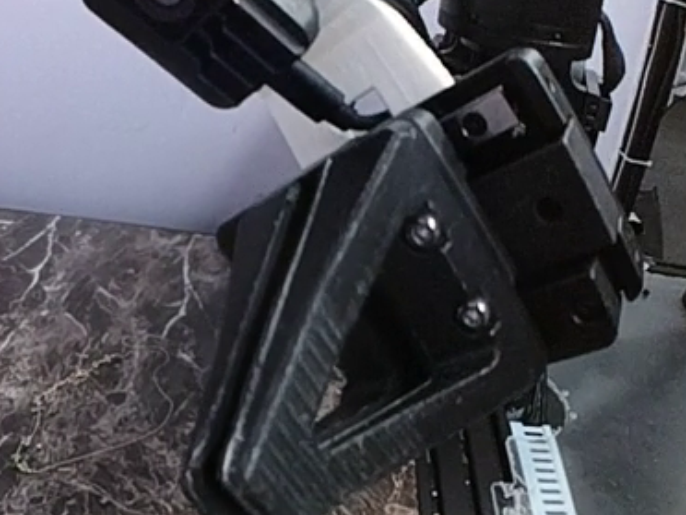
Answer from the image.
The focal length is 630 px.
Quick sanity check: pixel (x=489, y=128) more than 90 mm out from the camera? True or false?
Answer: true
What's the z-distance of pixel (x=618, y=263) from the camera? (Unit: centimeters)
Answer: 14.1 cm or so.
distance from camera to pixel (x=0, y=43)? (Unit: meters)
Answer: It's about 0.688 m away.
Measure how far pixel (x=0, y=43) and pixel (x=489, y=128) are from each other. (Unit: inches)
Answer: roughly 29.8 in
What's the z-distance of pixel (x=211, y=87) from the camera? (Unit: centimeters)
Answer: About 14.5 cm.
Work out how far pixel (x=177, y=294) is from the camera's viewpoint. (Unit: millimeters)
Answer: Depth: 617 mm.
